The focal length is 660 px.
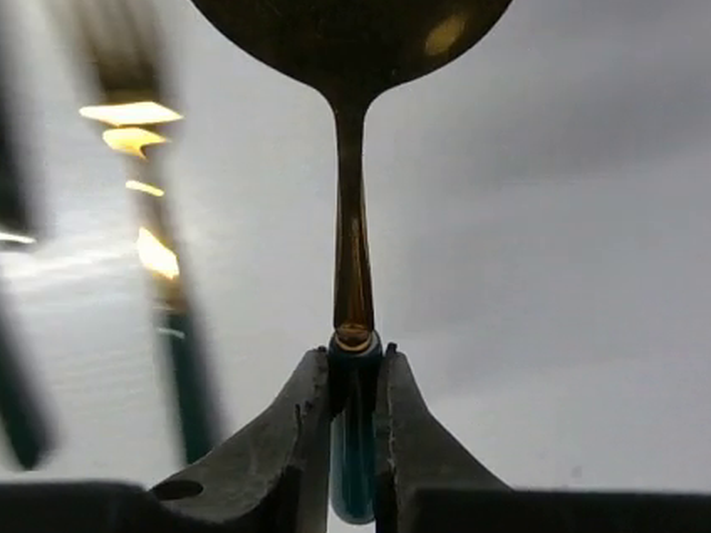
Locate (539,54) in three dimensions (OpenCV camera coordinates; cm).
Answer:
(5.4, -6.3, 19.3)

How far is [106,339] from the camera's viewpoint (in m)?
0.224

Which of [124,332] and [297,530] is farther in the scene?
[124,332]

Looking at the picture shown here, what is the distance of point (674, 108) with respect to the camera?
0.664ft

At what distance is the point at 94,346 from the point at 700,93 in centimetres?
21.3

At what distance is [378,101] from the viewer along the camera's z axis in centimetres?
19.6

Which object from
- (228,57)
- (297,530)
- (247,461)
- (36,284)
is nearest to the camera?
(297,530)

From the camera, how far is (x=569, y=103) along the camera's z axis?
7.88 inches

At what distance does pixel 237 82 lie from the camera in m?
0.191

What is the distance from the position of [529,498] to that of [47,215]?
0.202 m

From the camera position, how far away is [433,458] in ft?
0.278

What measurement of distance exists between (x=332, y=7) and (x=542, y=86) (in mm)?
105

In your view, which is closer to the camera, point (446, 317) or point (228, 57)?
point (228, 57)

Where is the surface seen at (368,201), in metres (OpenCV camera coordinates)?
(0.004, -0.020, 0.210)

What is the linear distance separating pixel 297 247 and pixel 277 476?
0.140 m

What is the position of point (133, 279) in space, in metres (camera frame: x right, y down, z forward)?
(-0.072, 0.004, 0.215)

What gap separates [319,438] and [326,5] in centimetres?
7.1

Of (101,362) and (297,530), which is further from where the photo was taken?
(101,362)

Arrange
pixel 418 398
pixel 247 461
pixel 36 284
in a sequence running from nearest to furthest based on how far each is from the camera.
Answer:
pixel 247 461 → pixel 418 398 → pixel 36 284

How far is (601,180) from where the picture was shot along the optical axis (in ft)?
0.694

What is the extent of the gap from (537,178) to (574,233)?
0.97 inches

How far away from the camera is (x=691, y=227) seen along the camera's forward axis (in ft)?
0.722

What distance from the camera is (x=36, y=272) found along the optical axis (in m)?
0.212
